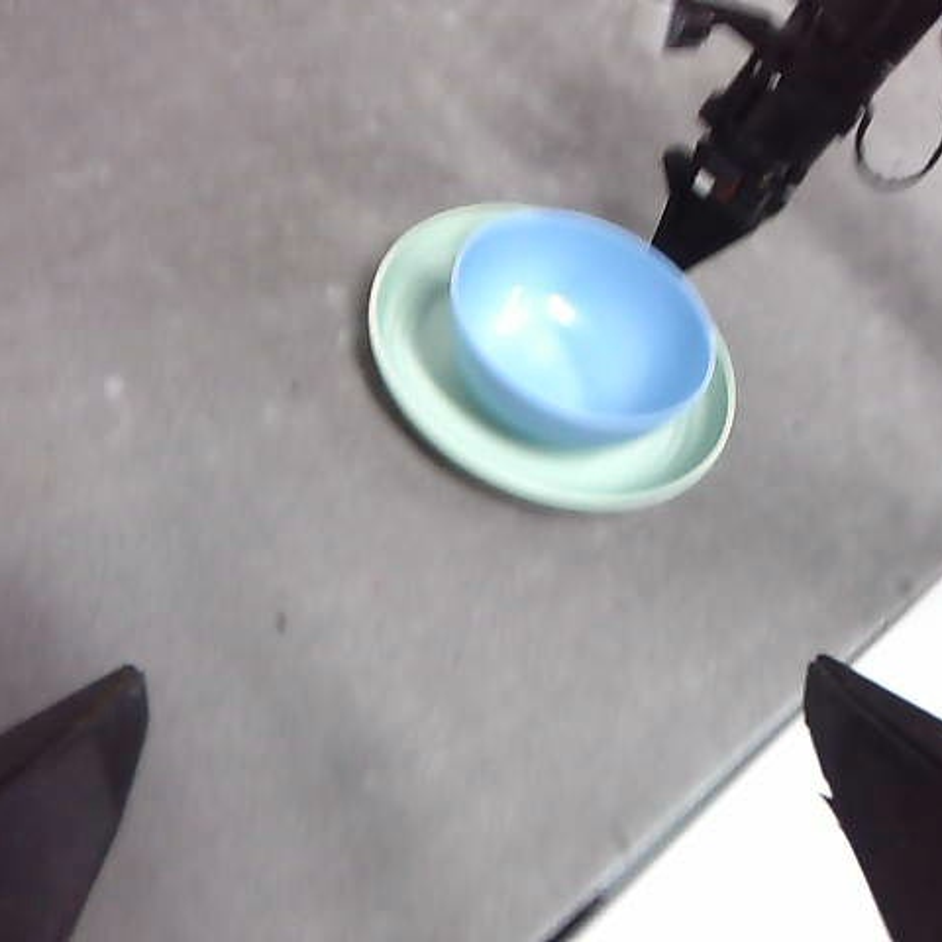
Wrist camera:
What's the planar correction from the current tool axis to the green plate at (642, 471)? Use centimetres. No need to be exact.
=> Move the gripper 8 cm to the right and 9 cm down.
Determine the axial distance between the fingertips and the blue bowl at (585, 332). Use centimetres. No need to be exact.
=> I'd say 39 cm.
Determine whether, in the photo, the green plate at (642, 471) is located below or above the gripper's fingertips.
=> In the photo, the green plate at (642, 471) is above the gripper's fingertips.
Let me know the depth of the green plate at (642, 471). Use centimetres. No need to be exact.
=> Around 46 cm.
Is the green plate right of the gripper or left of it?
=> Right, I think.
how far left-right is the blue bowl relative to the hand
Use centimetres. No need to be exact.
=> Just about 6 cm to the right.
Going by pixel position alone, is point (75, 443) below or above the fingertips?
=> In the photo, point (75, 443) is above the fingertips.
